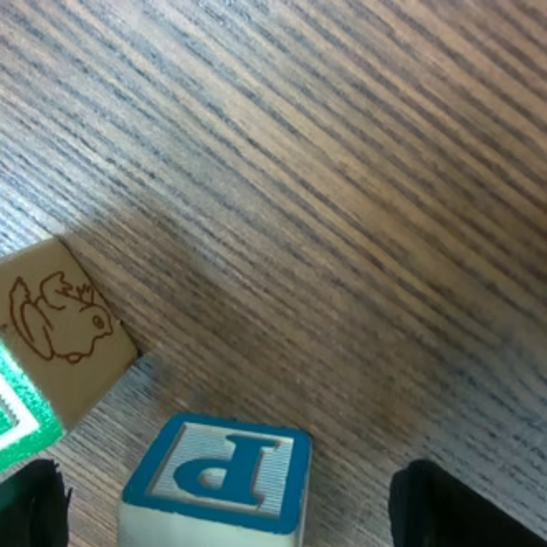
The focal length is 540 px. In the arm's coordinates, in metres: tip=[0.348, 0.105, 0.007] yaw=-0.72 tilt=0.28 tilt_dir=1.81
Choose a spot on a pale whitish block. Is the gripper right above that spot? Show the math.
Pale whitish block: at (212, 509)
Where the gripper would land: (231, 488)
Offset right in the picture ~ 0.000 m
Offset up in the picture ~ 0.004 m
Picture right, in the arm's axes = (cos(yaw), sin(yaw)) = (cos(-0.72), sin(-0.72)) = (0.752, -0.659)
Picture up, in the arm's axes = (-sin(yaw), cos(yaw)) = (0.659, 0.752)
Move = offset right * picture right + offset up * picture up = 0.000 * (0.752, -0.659) + 0.004 * (0.659, 0.752) = (0.003, 0.003) m
New position = tip + move = (0.348, 0.105) + (0.003, 0.003) = (0.351, 0.108) m
Length of the move = sqrt(0.003**2 + 0.003**2) = 0.004 m
Lined up (within 0.02 m)? 0.004 < 0.02, so yes
